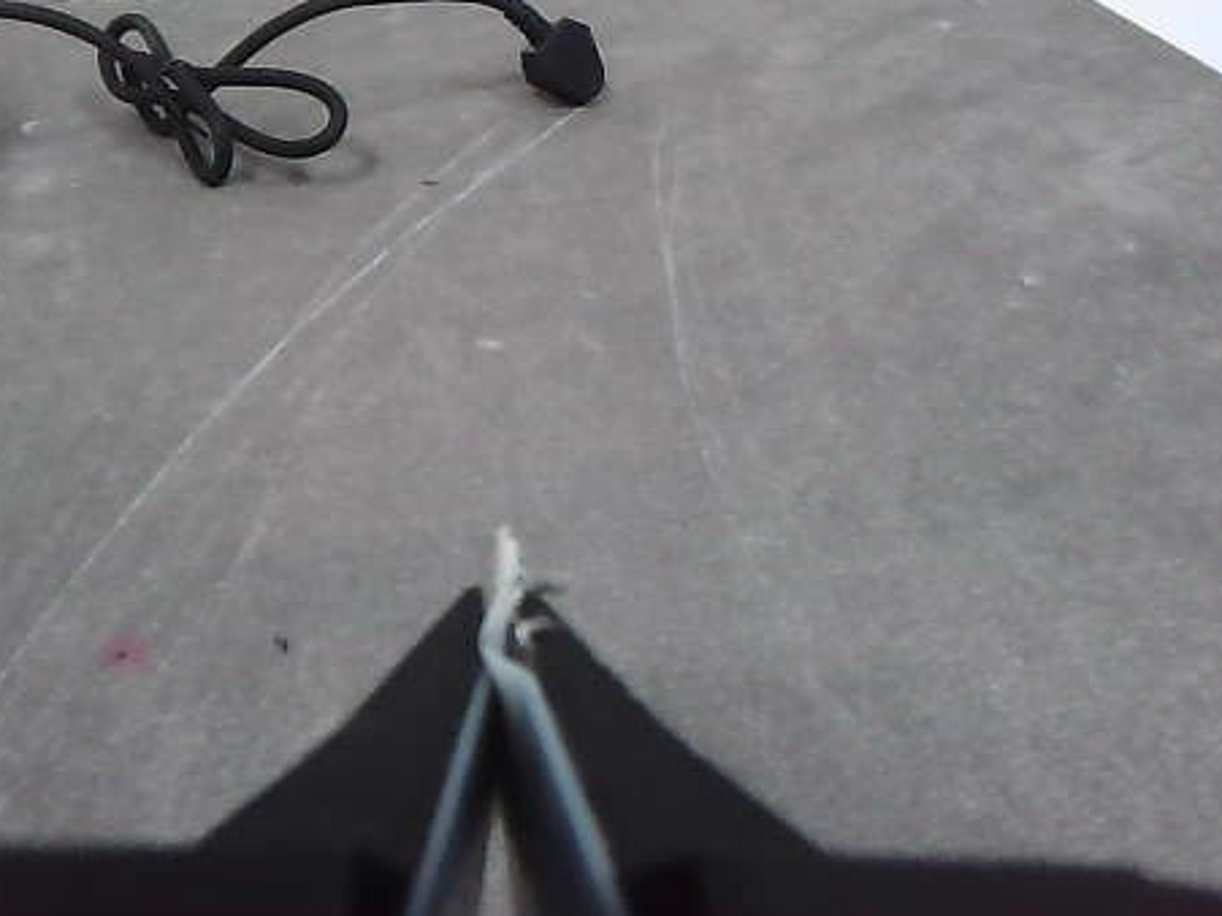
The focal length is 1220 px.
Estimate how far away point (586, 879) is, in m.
0.082
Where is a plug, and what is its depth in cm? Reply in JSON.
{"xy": [564, 69], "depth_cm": 55.0}
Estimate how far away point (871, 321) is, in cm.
39.8
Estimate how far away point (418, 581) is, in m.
0.301
